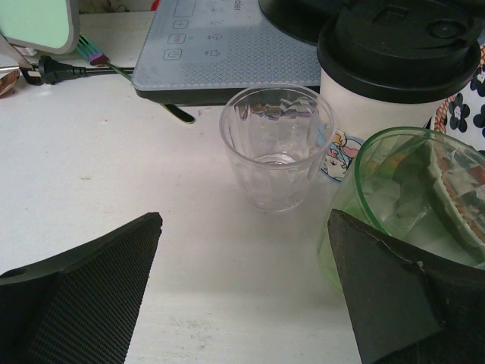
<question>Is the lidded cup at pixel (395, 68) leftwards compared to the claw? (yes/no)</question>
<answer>No.</answer>
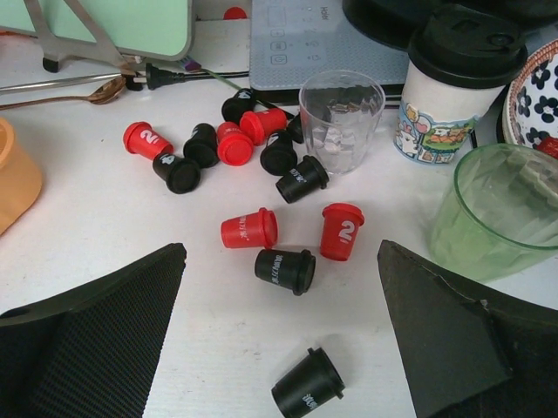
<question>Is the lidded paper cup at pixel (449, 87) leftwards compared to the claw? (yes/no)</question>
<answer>No.</answer>
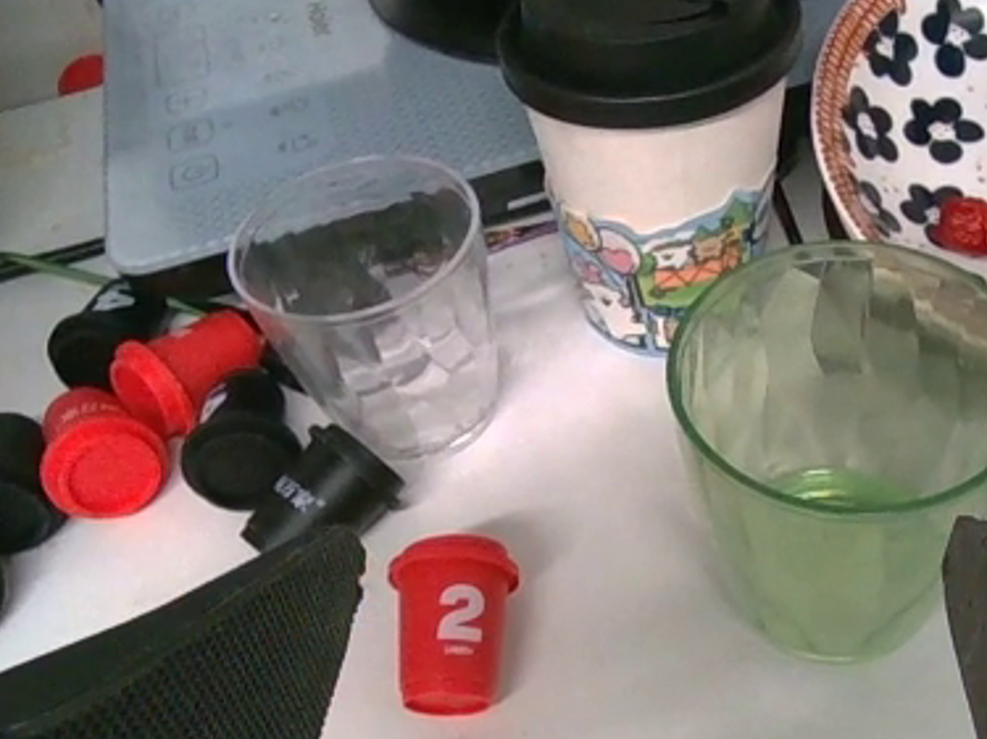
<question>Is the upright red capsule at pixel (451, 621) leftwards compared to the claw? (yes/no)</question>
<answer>Yes.</answer>
